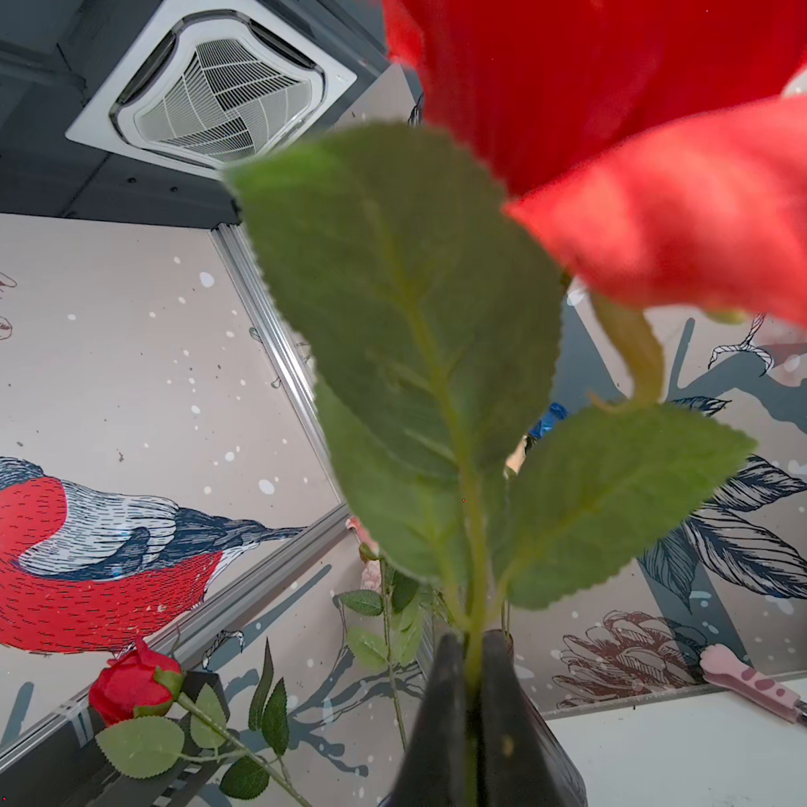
the red rose at (128, 693), width
No need to be exact.
Answer:
6 cm
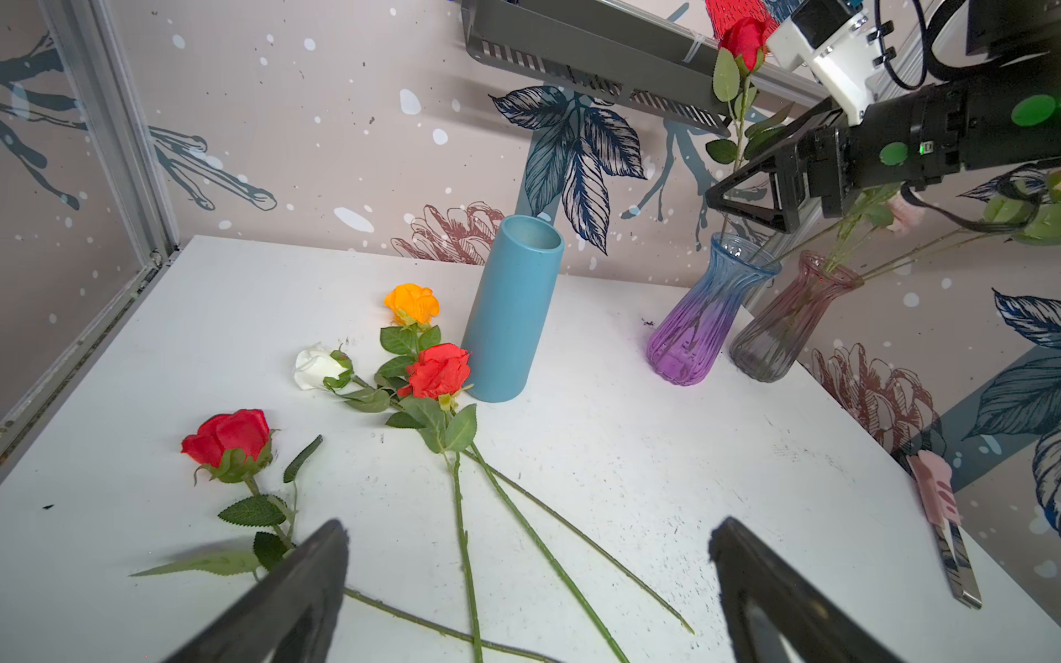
the blue vase at (506, 321), width
No need to be exact.
Answer:
8 cm
